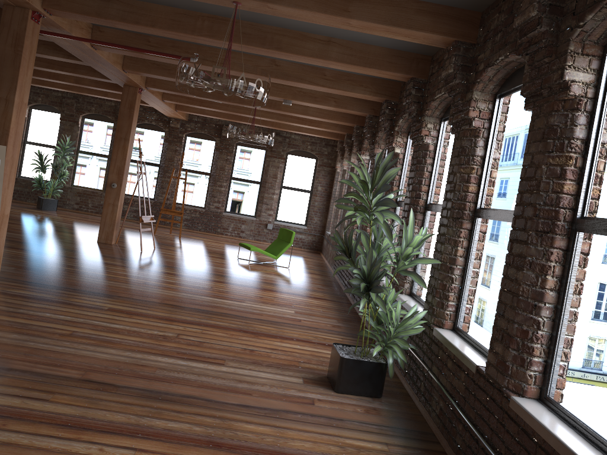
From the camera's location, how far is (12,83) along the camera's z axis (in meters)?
5.74

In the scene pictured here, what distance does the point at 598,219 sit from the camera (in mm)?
2741

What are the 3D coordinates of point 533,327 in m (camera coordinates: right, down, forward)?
(1.30, 0.71, 2.97)

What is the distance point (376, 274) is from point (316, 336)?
205 cm

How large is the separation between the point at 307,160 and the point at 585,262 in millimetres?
12734

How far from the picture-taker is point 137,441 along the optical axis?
10.2 feet

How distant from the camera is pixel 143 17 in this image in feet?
19.0

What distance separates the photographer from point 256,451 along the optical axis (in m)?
3.22

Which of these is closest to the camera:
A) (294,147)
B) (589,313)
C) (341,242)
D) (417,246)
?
(589,313)

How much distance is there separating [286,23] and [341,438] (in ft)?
13.6

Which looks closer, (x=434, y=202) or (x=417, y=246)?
(x=417, y=246)

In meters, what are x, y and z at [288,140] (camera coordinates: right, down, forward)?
(-0.42, -1.81, 15.07)

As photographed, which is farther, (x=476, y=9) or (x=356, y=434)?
(x=476, y=9)

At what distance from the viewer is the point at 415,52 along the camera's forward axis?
5.90 m

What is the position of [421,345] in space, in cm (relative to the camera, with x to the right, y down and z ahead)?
(105, 127, 466)

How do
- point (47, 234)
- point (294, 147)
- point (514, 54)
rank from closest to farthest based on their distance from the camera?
point (514, 54), point (47, 234), point (294, 147)

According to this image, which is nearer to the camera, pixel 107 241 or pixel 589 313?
pixel 589 313

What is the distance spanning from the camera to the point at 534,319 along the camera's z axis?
2.96m

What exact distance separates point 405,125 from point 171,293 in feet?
12.7

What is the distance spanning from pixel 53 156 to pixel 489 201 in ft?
45.4

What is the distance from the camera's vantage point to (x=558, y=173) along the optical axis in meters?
2.96

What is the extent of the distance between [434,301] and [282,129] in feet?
30.5

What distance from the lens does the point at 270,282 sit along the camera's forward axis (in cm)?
903
